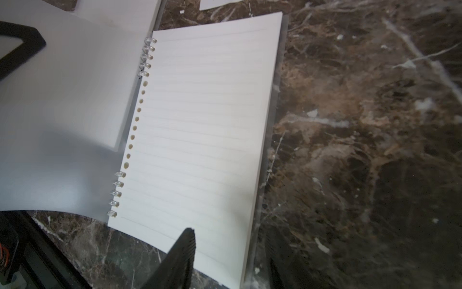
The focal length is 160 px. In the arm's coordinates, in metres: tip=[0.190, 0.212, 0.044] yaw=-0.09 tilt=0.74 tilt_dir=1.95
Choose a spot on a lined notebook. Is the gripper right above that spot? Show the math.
Lined notebook: pixel (190, 167)
Spot straight below the gripper: (248, 221)
Error right in the image: about -0.053 m
Error up in the image: about 0.038 m
Image right, in the arm's axes = (cos(yaw), sin(yaw)) = (cos(-0.09), sin(-0.09)) = (0.996, -0.090)
Image up, in the arm's axes = (-sin(yaw), cos(yaw)) = (0.090, 0.996)
Move = error right * image right + error up * image up = -0.053 * (0.996, -0.090) + 0.038 * (0.090, 0.996) = (-0.049, 0.043) m
Target = tip + move = (0.190, 0.212) + (-0.049, 0.043) = (0.141, 0.255) m
Length of the move = sqrt((-0.049)^2 + 0.043^2) = 0.065 m
Lined up (within 0.02 m)? 0.065 >= 0.02, so no
